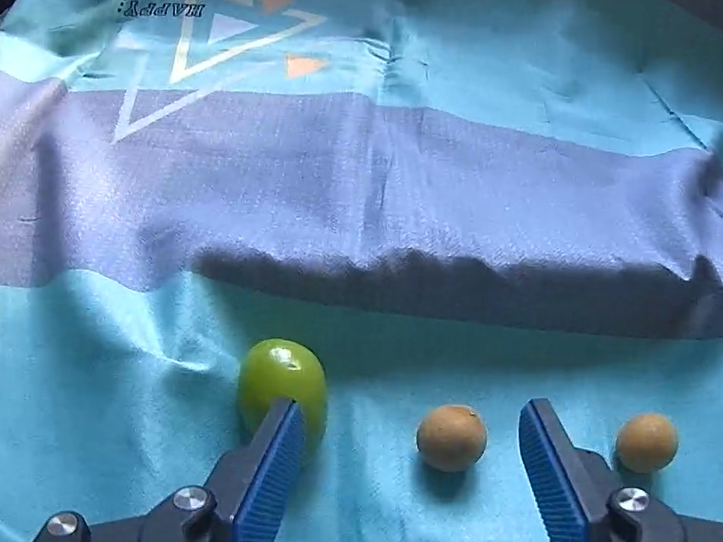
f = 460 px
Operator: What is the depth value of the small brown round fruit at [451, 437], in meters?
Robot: 0.16
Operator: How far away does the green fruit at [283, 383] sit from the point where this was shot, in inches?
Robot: 6
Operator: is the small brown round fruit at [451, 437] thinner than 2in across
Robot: yes
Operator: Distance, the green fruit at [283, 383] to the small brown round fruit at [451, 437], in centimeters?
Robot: 6
